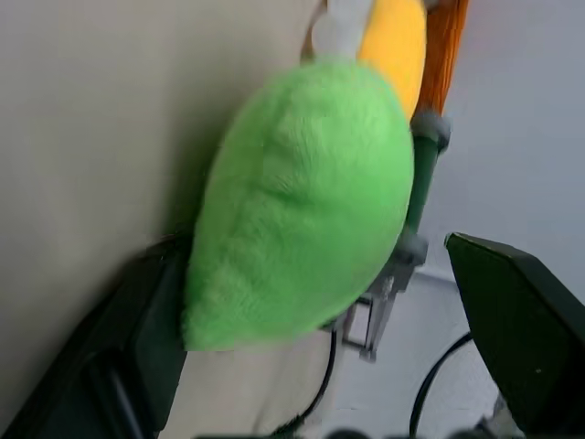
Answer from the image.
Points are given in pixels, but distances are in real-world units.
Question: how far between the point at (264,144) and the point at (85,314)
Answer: 0.049 m.

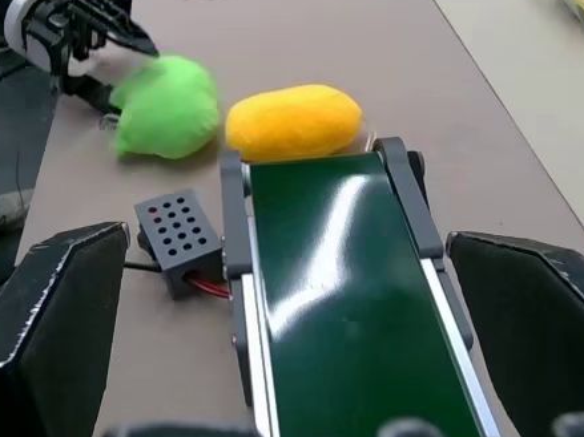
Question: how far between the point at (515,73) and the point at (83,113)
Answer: 0.386 m.

